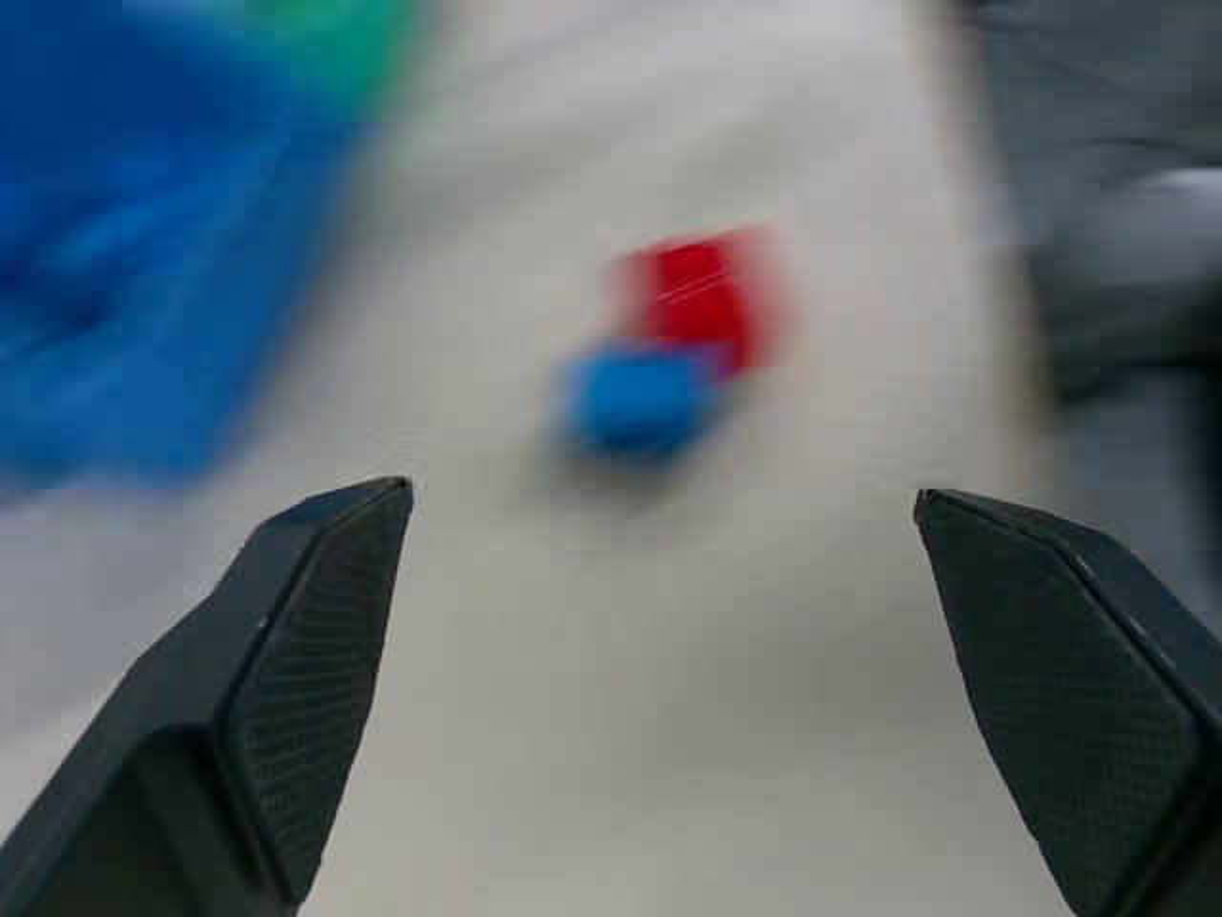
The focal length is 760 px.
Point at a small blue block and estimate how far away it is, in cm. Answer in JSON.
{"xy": [642, 402], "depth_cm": 18.8}
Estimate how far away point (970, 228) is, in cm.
21.7
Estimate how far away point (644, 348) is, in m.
0.20
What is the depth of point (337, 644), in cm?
7.5
